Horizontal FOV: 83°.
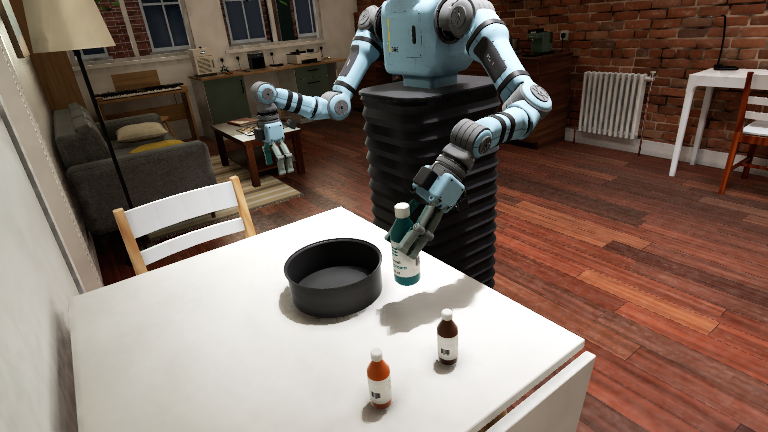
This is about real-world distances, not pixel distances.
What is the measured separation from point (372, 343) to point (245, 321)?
0.276m

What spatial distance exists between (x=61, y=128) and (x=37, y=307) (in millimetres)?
2786

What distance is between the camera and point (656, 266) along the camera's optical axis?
2291 mm

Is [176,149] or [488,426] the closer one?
[488,426]

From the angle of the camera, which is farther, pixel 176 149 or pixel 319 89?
pixel 319 89

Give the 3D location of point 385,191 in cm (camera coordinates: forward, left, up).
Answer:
(138.2, -0.5, 7.8)

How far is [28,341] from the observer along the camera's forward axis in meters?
0.704

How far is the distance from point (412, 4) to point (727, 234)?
8.010 ft

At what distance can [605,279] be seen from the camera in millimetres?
2221

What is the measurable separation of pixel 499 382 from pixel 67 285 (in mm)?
1302

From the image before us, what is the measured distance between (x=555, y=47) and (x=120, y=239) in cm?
419.7

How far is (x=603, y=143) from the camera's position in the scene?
418.1 centimetres

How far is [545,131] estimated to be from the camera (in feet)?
14.013

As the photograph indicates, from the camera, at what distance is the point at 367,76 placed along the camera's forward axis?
242.46 inches

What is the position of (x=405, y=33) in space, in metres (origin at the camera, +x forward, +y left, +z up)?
(1.227, -0.061, 0.514)

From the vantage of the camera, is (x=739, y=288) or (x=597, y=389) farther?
(x=739, y=288)

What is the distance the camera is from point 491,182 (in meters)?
1.420

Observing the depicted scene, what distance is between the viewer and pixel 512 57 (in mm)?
994

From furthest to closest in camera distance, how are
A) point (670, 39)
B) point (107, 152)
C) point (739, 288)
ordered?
point (670, 39) > point (107, 152) > point (739, 288)

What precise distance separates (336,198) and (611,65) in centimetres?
275.1

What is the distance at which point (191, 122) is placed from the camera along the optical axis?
5.613 metres

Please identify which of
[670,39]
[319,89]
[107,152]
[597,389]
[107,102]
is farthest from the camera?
[319,89]

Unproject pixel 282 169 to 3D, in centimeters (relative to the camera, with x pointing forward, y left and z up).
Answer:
(129.2, 30.1, 13.8)
